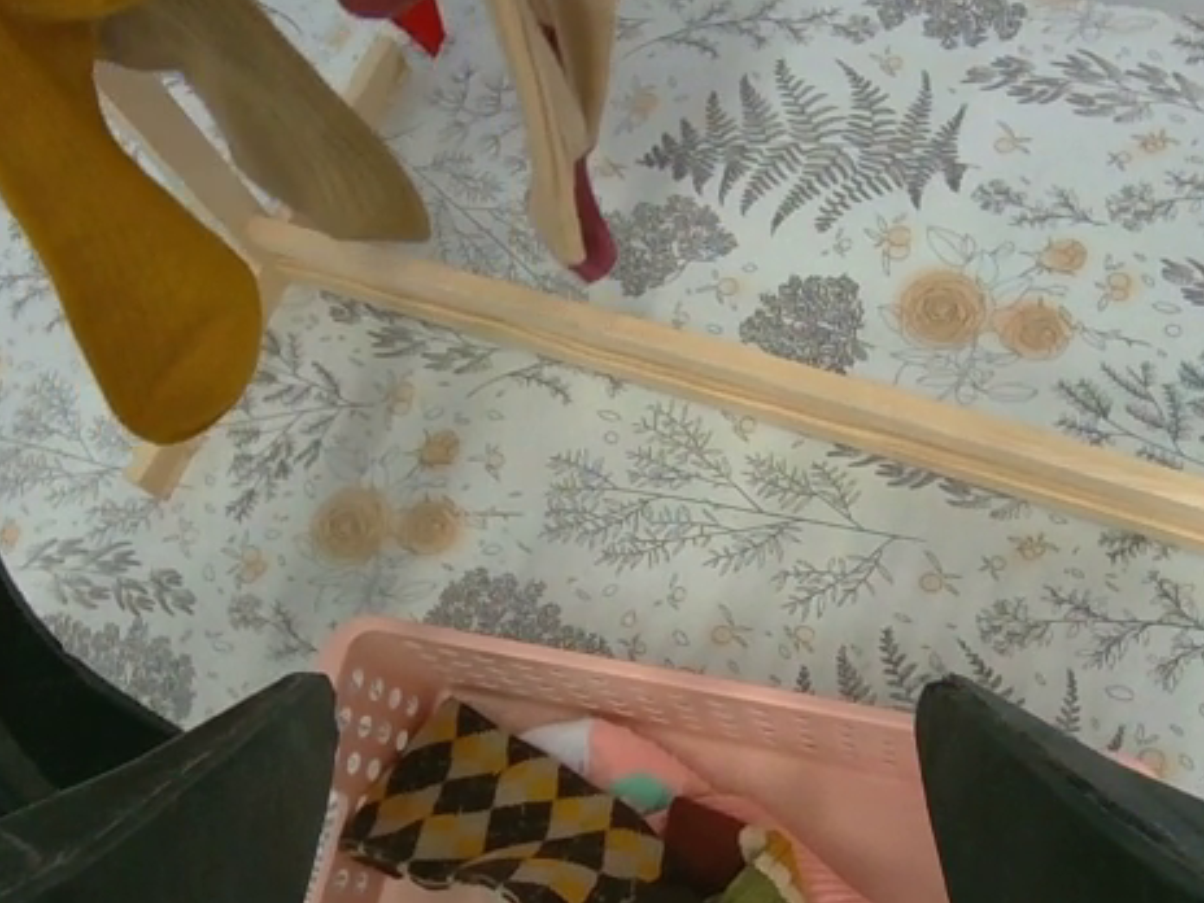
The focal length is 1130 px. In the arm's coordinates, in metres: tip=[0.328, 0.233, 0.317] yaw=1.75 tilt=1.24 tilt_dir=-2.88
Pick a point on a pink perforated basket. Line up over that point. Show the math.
Pink perforated basket: at (844, 777)
Going straight down, the gripper lands at: (802, 867)
Gap right in the picture ≈ 0.013 m
Gap up in the picture ≈ 0.039 m
Picture right, in the arm's axes = (cos(yaw), sin(yaw)) = (cos(1.75), sin(1.75)) = (-0.178, 0.984)
Picture up, in the arm's axes = (-sin(yaw), cos(yaw)) = (-0.984, -0.178)
Move = gap right * picture right + gap up * picture up = 0.013 * (-0.178, 0.984) + 0.039 * (-0.984, -0.178) = (-0.041, 0.006) m
Goal = tip + move = (0.328, 0.233) + (-0.041, 0.006) = (0.287, 0.239) m
Distance to move = sqrt((-0.041)^2 + 0.006^2) = 0.041 m
Lined up to begin with (within 0.02 m)? 0.041 >= 0.02, so no
